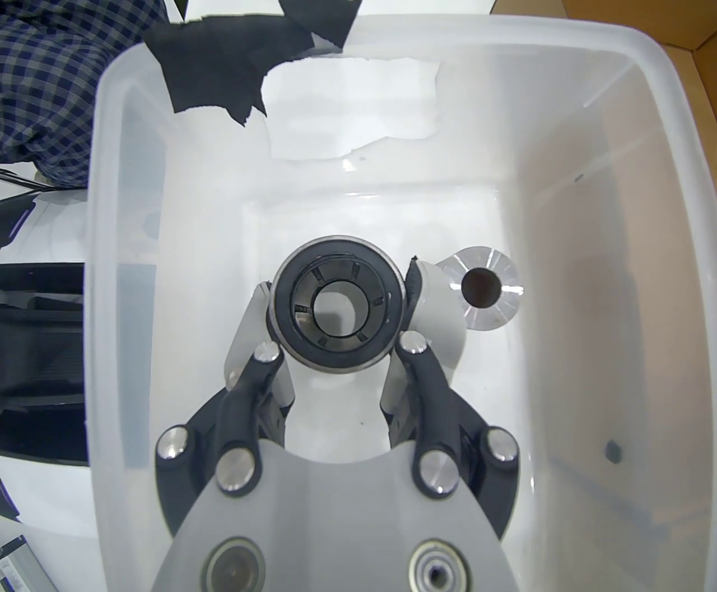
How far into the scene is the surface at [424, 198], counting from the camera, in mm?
175mm
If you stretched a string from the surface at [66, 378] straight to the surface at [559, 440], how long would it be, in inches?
26.7in
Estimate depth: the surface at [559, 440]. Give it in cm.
13.7cm
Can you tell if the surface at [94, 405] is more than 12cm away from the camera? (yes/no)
no
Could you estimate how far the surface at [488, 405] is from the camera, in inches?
6.3in
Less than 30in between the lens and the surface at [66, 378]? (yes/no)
yes
